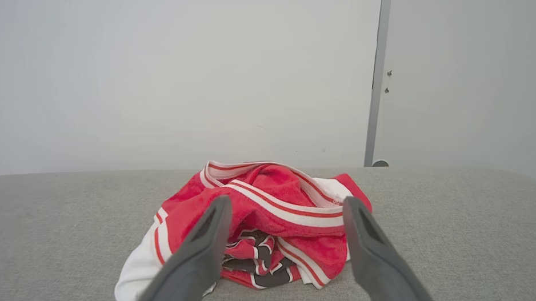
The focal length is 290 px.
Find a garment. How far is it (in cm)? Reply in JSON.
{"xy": [287, 244], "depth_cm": 25.1}
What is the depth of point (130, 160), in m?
0.68
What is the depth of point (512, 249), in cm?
28.7
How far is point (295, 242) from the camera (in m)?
0.24
